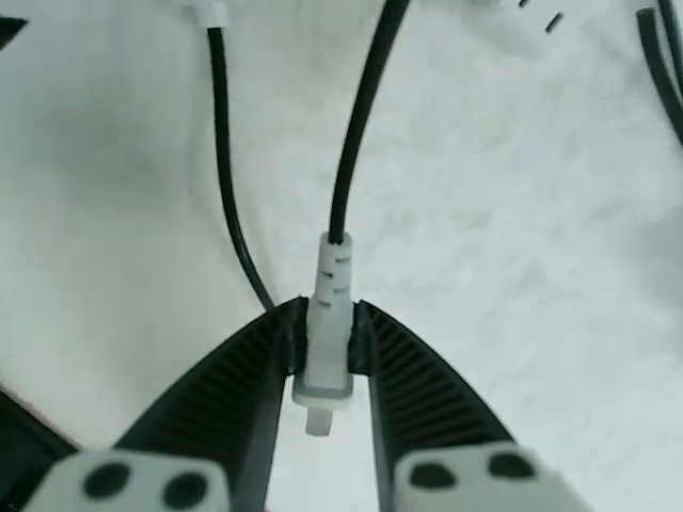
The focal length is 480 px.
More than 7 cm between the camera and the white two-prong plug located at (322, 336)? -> yes
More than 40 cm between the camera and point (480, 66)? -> no
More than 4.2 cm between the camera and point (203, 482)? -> yes
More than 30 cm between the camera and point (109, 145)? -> no
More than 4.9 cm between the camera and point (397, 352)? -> yes
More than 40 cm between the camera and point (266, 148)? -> no
